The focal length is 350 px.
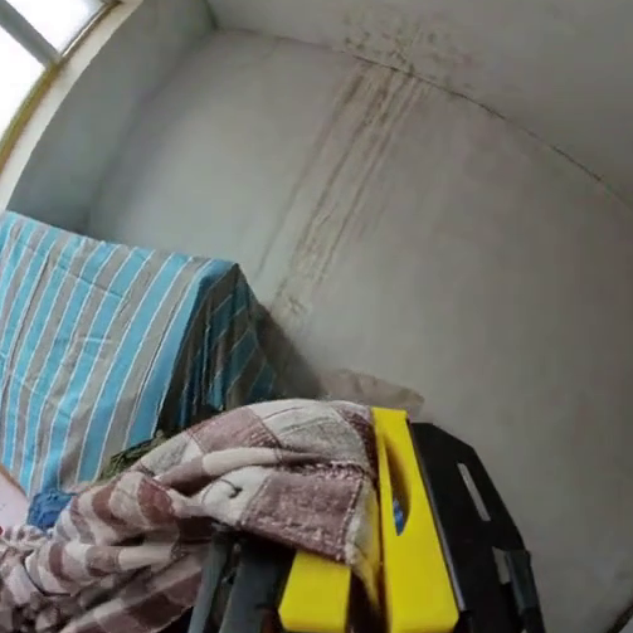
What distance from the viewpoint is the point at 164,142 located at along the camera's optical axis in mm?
2105

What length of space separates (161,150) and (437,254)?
179.3 cm

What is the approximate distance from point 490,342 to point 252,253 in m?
1.412

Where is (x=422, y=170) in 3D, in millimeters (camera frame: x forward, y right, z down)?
(2017, 592, -893)

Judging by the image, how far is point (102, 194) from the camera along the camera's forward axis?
2062 mm

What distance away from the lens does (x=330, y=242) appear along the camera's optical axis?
1966 millimetres

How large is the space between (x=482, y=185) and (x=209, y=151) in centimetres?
163.2

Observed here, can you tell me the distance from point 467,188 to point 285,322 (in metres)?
1.341

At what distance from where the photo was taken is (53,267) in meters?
1.302

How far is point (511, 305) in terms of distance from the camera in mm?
1890

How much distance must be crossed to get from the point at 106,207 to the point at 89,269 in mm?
980

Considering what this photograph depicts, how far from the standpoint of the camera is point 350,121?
2.074 meters

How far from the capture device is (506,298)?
189.7cm

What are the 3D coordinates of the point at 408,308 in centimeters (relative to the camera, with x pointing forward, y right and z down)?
(190.3, 49.3, -5.3)

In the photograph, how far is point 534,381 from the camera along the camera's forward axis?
1.812 metres

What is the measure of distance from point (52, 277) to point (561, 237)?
8.932 feet

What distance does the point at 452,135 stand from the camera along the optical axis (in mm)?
2058

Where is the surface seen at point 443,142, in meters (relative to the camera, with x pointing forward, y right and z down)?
(2.048, 0.738, -1.120)
